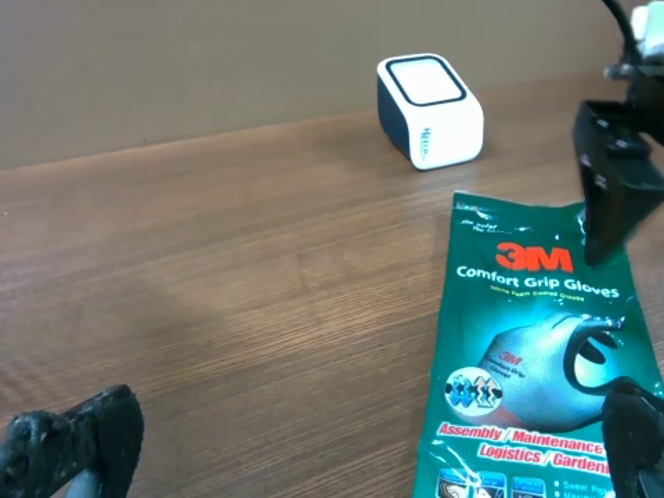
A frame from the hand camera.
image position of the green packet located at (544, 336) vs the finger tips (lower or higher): Higher.
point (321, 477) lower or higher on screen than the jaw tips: Lower.
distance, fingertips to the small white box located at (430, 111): 41 cm.
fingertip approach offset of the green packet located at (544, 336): 17 cm.
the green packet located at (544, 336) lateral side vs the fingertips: Right.
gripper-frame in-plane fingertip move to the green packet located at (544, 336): 11 cm to the right, then 11 cm down.
